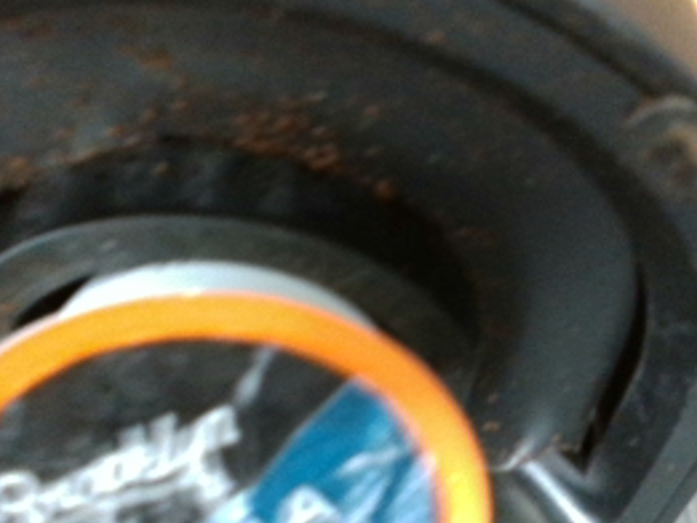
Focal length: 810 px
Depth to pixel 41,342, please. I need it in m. 0.062 m
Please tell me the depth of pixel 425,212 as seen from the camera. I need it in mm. 81 mm
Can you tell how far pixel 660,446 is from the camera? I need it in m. 0.098 m
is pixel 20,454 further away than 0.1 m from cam no
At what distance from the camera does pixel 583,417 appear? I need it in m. 0.110 m
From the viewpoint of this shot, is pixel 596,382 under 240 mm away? yes
